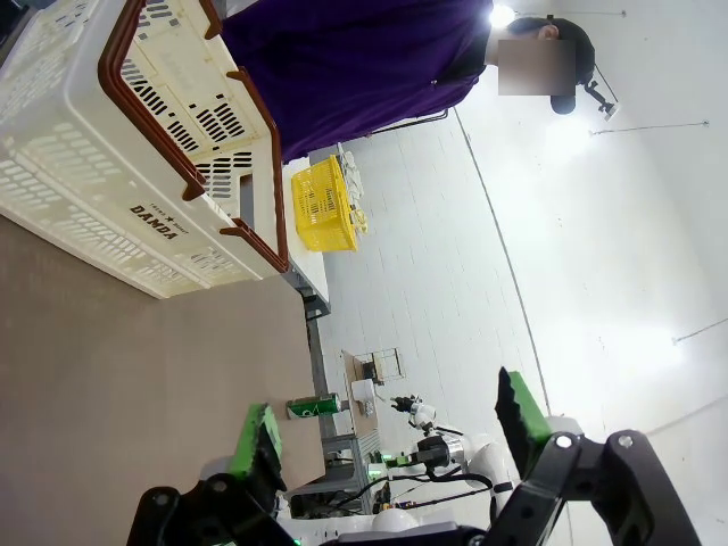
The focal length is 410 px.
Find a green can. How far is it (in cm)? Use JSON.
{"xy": [312, 406], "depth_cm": 102.9}
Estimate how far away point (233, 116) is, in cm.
56.6
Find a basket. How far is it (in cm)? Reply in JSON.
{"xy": [324, 226], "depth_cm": 155.0}
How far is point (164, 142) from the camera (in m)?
0.274
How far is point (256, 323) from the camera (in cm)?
93.2
